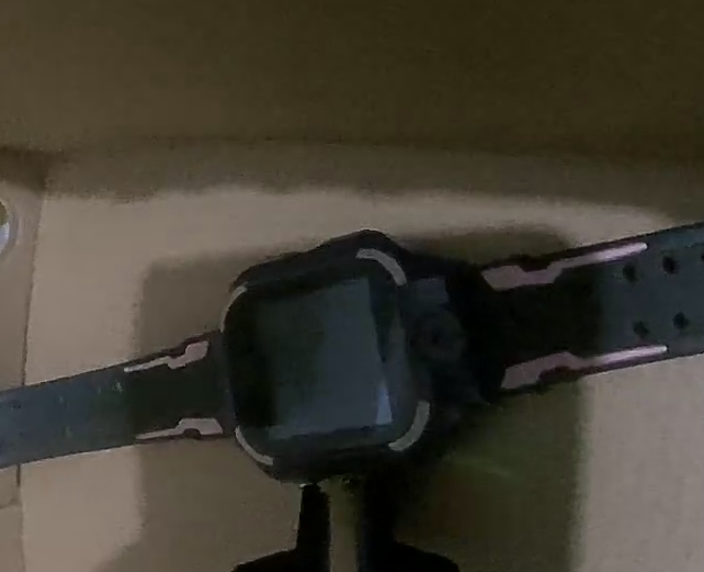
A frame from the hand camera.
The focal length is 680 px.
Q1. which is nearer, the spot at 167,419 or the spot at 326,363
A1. the spot at 326,363

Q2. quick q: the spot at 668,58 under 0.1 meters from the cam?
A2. yes

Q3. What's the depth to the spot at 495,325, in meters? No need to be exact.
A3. ~0.11 meters

